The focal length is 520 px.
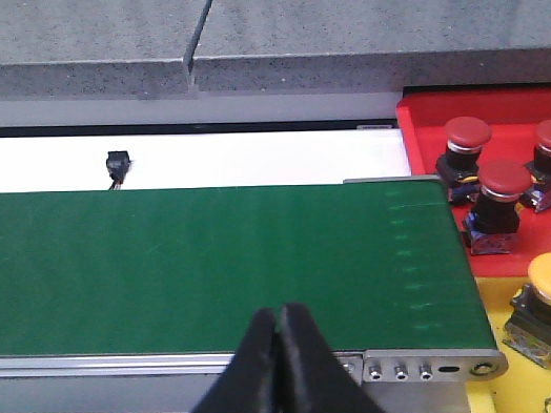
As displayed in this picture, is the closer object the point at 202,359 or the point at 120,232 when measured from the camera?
the point at 202,359

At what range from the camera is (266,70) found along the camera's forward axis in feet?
1.720

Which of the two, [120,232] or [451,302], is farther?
[120,232]

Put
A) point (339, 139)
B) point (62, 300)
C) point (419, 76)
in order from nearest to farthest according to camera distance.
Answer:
point (62, 300), point (419, 76), point (339, 139)

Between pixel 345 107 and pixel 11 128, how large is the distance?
15.18 inches

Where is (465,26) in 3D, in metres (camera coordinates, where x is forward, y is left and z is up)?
(0.537, -0.195, 0.185)

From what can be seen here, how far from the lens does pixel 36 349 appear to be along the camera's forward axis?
31.3 cm

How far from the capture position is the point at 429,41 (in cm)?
51.8

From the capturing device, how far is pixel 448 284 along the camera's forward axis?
0.330 metres

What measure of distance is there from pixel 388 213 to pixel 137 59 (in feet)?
1.007

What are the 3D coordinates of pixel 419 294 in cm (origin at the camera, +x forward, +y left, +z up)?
(32.5, -9.0, -5.5)

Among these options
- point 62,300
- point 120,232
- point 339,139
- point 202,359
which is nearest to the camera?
point 202,359

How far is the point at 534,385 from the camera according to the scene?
0.349 meters

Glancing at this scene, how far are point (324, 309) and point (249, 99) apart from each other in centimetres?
30.6

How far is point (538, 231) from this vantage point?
448 millimetres

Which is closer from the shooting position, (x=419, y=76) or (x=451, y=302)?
(x=451, y=302)

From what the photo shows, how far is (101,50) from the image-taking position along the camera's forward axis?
1.770 feet

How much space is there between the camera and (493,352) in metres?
0.293

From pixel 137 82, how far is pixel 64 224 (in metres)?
0.205

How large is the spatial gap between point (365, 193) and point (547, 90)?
0.903 feet

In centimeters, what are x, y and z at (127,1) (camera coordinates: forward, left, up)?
(63.4, 18.0, 24.9)

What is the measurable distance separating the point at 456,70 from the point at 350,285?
291 mm

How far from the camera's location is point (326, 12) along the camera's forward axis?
0.584 meters
